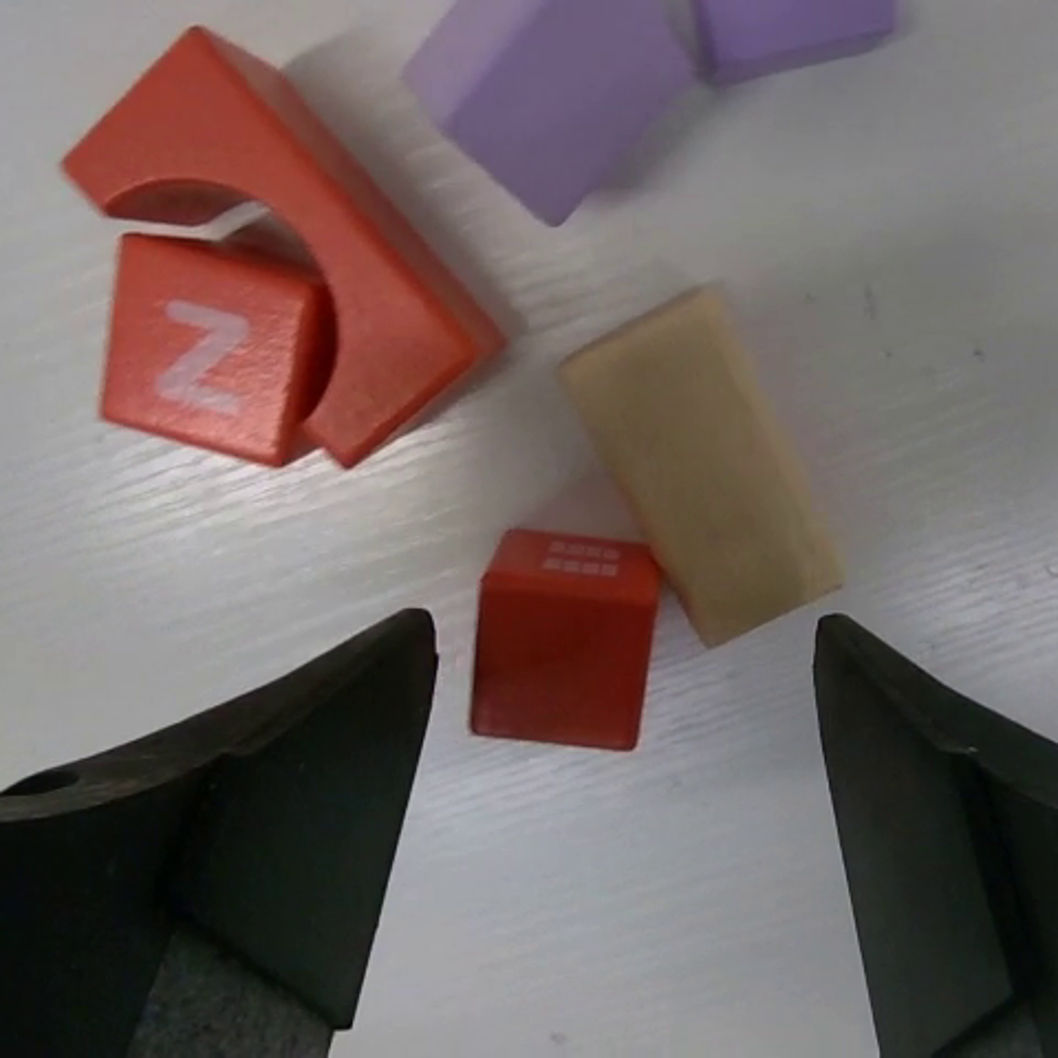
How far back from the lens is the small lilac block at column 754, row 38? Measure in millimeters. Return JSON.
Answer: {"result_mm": 133}
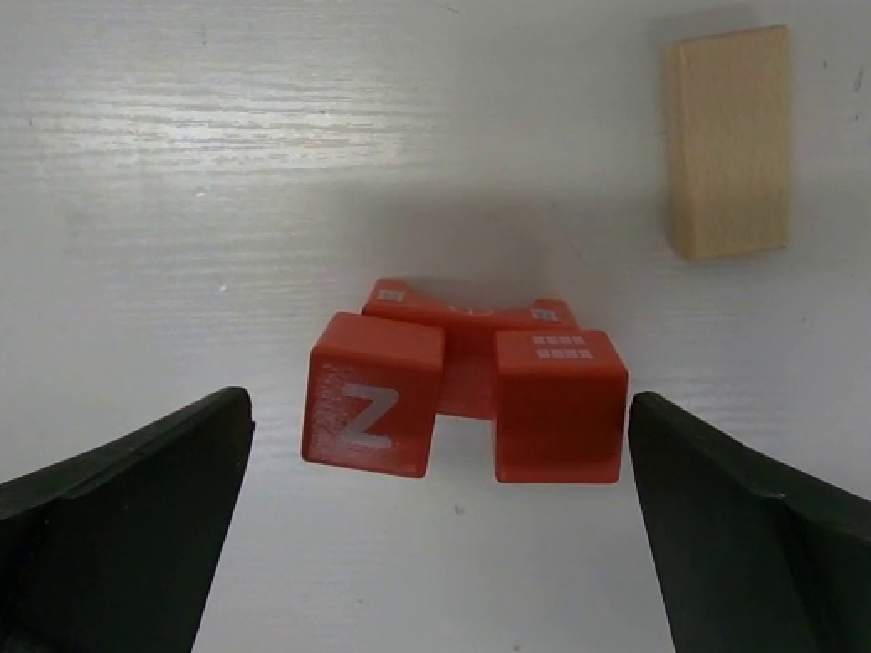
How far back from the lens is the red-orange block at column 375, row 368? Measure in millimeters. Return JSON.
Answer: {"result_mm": 148}
